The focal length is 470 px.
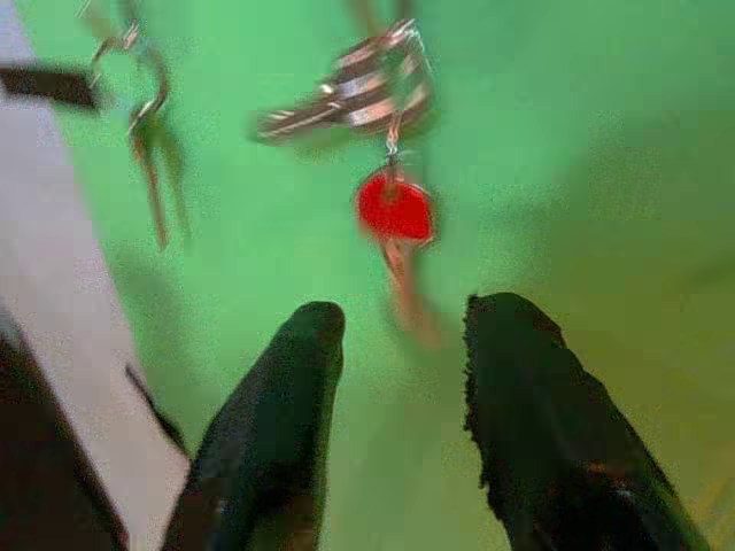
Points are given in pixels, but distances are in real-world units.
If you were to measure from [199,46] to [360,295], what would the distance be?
0.081m

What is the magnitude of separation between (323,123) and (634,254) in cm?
6.9

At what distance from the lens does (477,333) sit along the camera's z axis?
89 millimetres

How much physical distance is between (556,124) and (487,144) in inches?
0.51

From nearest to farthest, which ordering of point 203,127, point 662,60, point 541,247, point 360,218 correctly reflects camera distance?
1. point 662,60
2. point 541,247
3. point 360,218
4. point 203,127

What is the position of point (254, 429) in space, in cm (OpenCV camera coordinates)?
(-1.5, 2.1, 6.2)

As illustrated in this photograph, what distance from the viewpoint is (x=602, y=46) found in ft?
0.235

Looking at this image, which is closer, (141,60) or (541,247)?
(541,247)

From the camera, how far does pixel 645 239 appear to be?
0.257 feet

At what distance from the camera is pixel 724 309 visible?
7.6cm

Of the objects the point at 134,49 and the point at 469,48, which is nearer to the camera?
the point at 469,48

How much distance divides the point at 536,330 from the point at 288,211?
7.6 cm

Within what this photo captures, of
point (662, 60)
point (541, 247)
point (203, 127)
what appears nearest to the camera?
point (662, 60)

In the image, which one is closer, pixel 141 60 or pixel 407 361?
pixel 407 361

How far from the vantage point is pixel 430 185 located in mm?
99

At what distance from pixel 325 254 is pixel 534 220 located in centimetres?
5.9

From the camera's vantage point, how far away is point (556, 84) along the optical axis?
0.077 metres

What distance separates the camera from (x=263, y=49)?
11.2 centimetres

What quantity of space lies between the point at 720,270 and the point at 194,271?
162 millimetres

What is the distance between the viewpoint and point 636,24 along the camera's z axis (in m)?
0.068

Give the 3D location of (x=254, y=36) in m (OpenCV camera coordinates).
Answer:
(-0.027, -0.057, 0.112)

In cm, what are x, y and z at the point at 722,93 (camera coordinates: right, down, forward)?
(5.0, -2.5, 6.5)

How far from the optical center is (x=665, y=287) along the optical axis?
0.080 m
